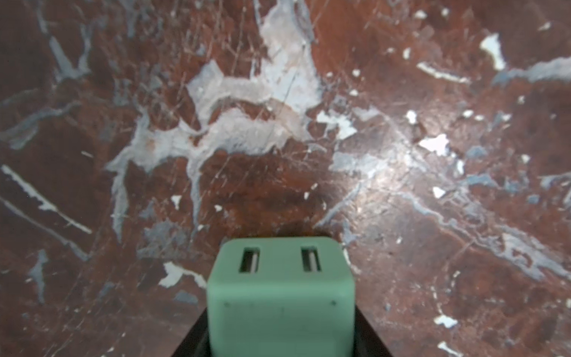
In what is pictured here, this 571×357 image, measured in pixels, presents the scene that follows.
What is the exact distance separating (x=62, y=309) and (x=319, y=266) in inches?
3.97

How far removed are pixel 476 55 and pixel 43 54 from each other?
12.4 centimetres

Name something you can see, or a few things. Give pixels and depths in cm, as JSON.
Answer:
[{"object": "mint-green plug", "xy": [279, 297], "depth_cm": 6.6}]

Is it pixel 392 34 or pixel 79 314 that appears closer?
pixel 392 34

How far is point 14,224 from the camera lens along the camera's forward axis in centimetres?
8.6

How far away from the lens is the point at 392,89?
0.075 metres

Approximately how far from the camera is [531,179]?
0.276 ft

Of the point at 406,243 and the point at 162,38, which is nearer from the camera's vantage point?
the point at 162,38

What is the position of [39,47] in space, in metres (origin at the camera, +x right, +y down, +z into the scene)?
(-0.070, -0.035, 0.070)

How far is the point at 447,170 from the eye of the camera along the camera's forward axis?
0.270ft

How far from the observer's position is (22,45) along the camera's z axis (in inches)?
2.73

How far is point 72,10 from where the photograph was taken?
0.067 metres

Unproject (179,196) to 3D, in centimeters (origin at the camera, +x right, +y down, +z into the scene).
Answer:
(-3.5, 0.5, 8.4)

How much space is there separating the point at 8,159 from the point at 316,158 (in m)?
0.098

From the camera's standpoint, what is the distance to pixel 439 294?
9.8 centimetres

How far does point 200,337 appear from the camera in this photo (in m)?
0.074

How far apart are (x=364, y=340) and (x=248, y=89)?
0.247ft
